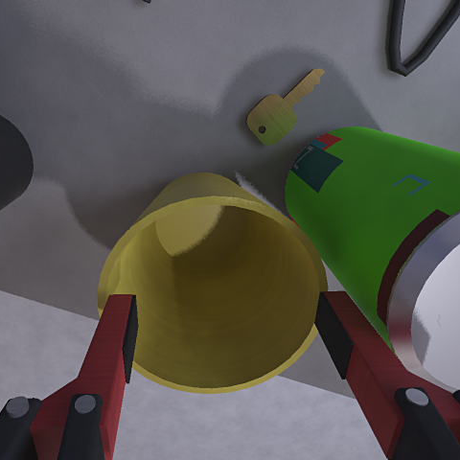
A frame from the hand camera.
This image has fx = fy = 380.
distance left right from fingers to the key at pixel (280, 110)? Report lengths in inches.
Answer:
Right: 1.4 in
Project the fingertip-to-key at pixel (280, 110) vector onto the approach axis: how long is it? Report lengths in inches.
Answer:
3.7 in
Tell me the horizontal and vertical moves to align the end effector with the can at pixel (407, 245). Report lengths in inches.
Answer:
Right: 1.8 in and up: 1.4 in
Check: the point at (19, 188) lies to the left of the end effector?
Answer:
Yes
